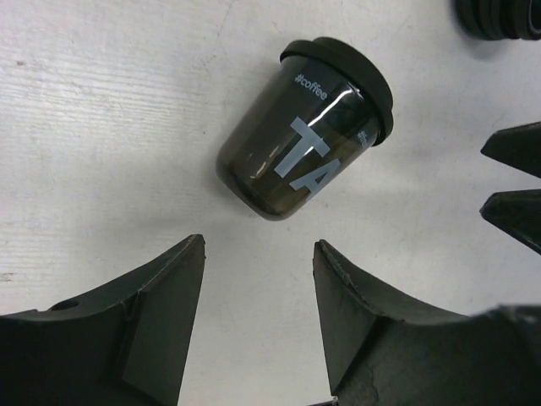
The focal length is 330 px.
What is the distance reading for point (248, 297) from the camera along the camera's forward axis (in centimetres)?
27.3

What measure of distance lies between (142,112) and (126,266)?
10.7 centimetres

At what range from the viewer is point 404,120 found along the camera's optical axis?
0.997ft

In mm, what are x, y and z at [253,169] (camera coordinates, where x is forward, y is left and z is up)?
(192, 9, 21)

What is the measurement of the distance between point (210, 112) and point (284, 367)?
228mm

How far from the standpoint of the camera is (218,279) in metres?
0.261

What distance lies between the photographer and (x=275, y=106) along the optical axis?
19.0cm

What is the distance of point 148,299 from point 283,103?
0.449 feet

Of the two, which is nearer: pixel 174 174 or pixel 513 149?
pixel 513 149

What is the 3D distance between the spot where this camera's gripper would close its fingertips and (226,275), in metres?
0.123

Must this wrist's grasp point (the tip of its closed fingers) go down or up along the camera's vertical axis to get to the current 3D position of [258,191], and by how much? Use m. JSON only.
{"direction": "up", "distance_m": 0.026}

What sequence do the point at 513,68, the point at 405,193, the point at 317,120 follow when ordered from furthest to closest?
1. the point at 513,68
2. the point at 405,193
3. the point at 317,120

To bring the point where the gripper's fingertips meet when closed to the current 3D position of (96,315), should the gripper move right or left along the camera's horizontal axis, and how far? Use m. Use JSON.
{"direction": "left", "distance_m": 0.028}

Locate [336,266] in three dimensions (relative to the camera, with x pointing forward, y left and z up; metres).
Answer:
(0.107, -0.022, -0.019)

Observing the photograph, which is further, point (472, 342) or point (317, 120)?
point (317, 120)

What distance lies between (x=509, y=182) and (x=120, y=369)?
0.434 meters

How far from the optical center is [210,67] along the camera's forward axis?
0.765 ft

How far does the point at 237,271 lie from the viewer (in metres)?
0.266

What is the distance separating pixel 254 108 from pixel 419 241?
0.230m

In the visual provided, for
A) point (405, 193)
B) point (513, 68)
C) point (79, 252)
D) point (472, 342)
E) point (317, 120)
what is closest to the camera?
point (472, 342)

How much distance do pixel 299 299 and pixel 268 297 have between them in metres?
0.031

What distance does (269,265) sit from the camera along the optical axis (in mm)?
276

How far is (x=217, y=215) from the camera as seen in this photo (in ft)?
0.828

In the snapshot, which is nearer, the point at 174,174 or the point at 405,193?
the point at 174,174

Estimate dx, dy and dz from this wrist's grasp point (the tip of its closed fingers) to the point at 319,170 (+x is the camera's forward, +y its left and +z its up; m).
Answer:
(0.048, -0.035, 0.039)

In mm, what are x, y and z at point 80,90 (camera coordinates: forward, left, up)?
(206, 118, 73)

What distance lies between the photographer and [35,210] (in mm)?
207
